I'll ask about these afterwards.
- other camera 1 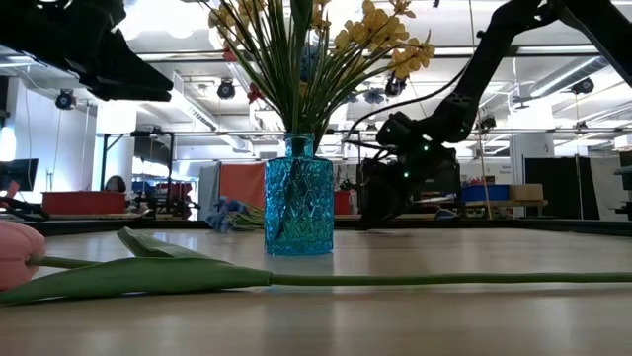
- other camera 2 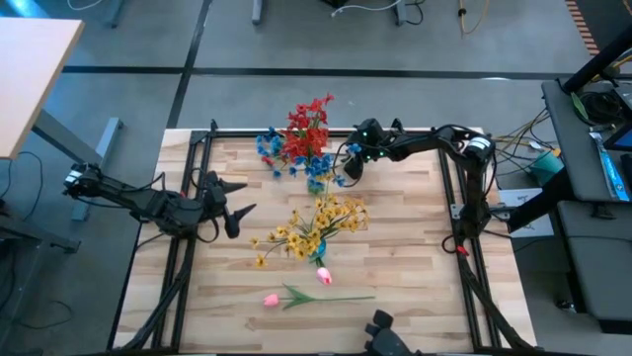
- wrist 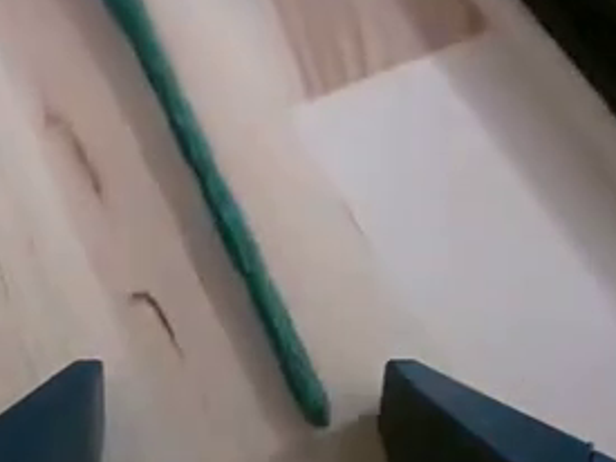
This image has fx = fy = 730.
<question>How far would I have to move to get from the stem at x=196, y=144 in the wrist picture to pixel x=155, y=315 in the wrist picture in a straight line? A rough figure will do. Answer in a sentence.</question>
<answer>The estimated distance from pixel x=155, y=315 in the wrist picture to the stem at x=196, y=144 in the wrist picture is 3 cm.</answer>
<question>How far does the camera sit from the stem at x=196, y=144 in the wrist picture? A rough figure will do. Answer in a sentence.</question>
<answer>The stem at x=196, y=144 in the wrist picture lies at roughly 13 cm from the camera.</answer>
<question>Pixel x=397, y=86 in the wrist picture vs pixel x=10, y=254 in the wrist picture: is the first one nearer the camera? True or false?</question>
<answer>false</answer>
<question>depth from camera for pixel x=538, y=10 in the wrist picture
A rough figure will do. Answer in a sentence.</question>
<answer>The picture puts pixel x=538, y=10 in the wrist picture at a depth of 15 cm.</answer>
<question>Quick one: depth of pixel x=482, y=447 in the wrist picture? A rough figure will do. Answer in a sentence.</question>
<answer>In camera coordinates, pixel x=482, y=447 in the wrist picture has a depth of 8 cm.</answer>
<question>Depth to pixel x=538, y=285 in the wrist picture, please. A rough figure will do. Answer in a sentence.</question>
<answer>The z-distance from the camera to pixel x=538, y=285 in the wrist picture is 13 cm.</answer>
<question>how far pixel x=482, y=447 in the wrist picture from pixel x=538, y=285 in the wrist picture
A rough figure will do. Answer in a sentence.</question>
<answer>The 3D distance between pixel x=482, y=447 in the wrist picture and pixel x=538, y=285 in the wrist picture comes to 6 cm.</answer>
